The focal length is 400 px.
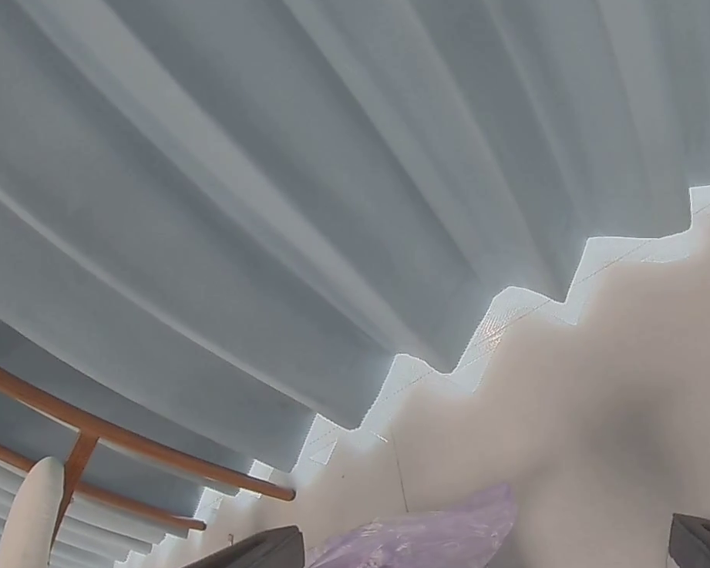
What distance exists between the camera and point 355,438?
0.718m

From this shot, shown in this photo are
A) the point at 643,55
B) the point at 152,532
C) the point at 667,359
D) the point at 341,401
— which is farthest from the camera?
the point at 152,532

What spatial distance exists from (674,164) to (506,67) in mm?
259

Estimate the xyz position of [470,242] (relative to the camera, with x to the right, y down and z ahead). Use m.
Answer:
(0.165, -0.063, 0.570)

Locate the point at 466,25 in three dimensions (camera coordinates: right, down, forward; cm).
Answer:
(9.3, -26.2, 36.0)

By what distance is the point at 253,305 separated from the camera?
22.08 inches

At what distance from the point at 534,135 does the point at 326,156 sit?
0.807 feet

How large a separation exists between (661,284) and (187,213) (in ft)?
2.144

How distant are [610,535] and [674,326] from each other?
296 millimetres

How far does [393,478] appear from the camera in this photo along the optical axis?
604mm

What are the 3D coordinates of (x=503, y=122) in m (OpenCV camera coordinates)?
(0.155, -0.185, 0.414)

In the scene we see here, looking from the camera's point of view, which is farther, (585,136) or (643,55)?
(585,136)

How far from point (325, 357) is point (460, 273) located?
24.5 cm

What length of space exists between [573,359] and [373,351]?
33.0cm

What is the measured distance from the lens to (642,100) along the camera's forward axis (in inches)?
14.44

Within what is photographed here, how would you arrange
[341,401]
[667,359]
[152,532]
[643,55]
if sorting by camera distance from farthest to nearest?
[152,532] → [341,401] → [667,359] → [643,55]

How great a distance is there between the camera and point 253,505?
2.634ft

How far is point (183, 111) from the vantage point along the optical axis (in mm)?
395

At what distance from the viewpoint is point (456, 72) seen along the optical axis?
37.5 centimetres

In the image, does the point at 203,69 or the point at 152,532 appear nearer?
the point at 203,69

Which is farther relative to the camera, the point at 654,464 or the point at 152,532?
the point at 152,532

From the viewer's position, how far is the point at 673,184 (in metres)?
0.424

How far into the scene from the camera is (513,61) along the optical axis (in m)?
0.401
